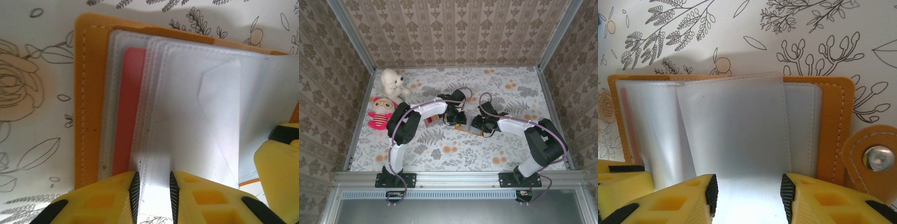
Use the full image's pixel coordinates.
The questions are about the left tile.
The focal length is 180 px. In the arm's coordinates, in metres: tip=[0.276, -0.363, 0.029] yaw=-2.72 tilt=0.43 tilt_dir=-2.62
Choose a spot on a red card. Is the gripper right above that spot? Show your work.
Red card: pixel (127, 112)
Spot straight below the gripper: (153, 177)
Gap right in the picture ≈ -0.011 m
Gap up in the picture ≈ 0.038 m
Picture right, in the arm's axes = (cos(yaw), sin(yaw)) = (cos(-2.72), sin(-2.72)) = (-0.912, -0.409)
Picture up, in the arm's axes = (-sin(yaw), cos(yaw)) = (0.409, -0.912)
Move = gap right · picture right + gap up · picture up = -0.011 · (-0.912, -0.409) + 0.038 · (0.409, -0.912) = (0.026, -0.030) m
New position = tip + move = (0.276, -0.363) + (0.026, -0.030) = (0.302, -0.393) m
Distance to move = √(0.026² + (-0.030)²) = 0.040 m
Lined up (within 0.02 m)? 0.040 ≥ 0.02, so no
